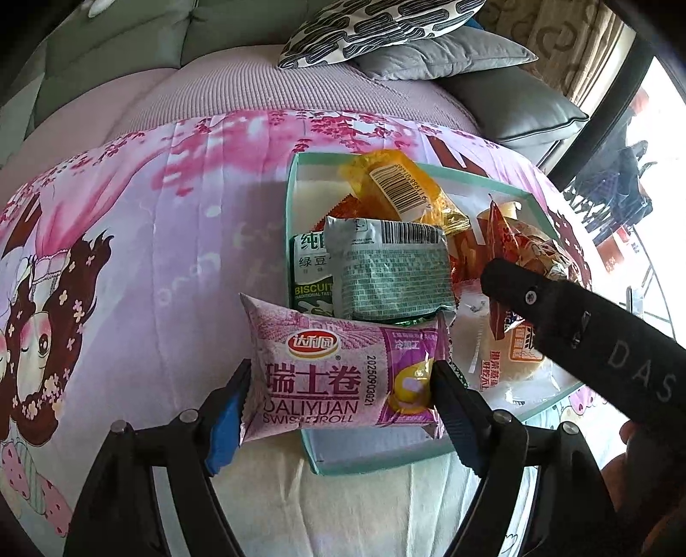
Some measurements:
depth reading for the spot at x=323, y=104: 30.3 centimeters
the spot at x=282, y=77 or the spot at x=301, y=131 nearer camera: the spot at x=301, y=131
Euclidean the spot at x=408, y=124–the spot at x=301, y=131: 15.8 centimeters
